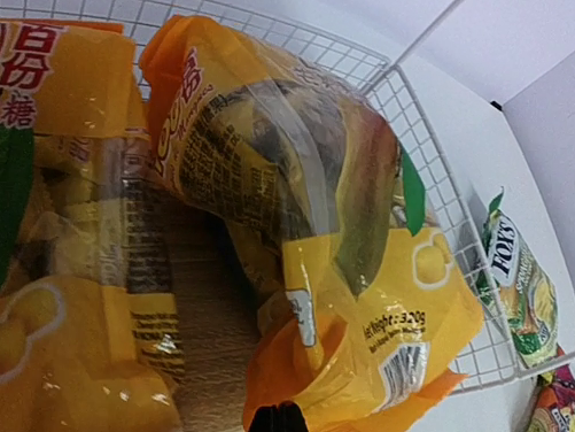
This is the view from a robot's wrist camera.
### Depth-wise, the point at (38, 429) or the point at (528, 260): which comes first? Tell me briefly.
The point at (38, 429), by the look of it.

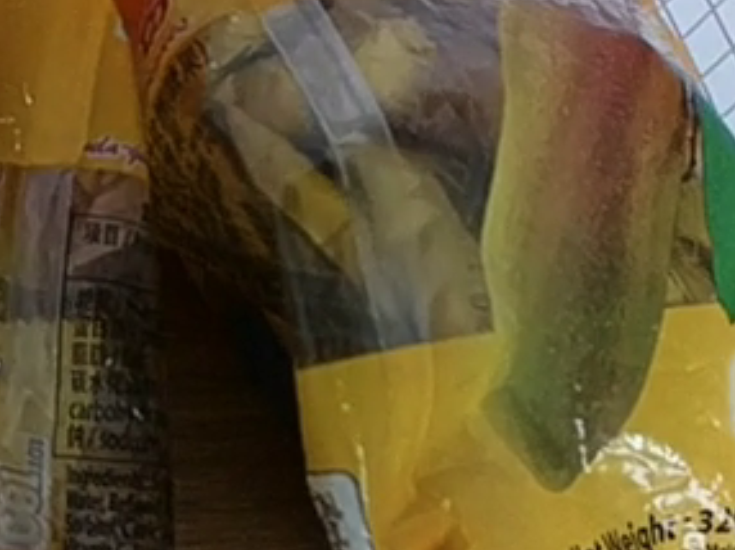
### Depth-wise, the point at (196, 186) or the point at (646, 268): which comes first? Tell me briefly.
The point at (196, 186), by the look of it.

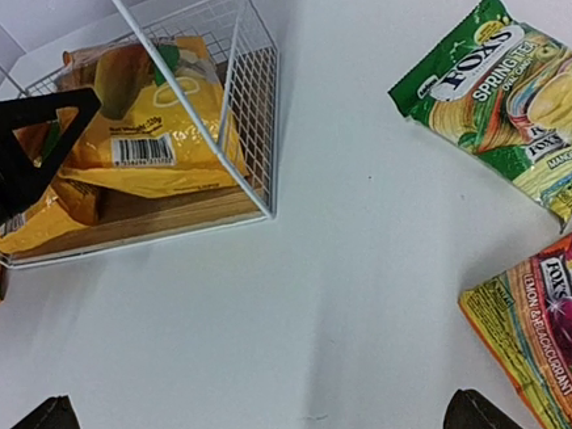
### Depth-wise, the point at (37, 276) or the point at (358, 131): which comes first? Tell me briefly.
The point at (358, 131), by the look of it.

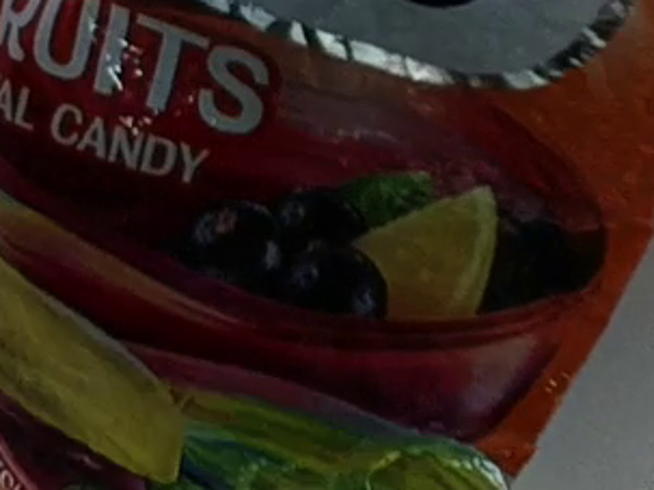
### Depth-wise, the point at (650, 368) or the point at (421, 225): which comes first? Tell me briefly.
The point at (421, 225), by the look of it.

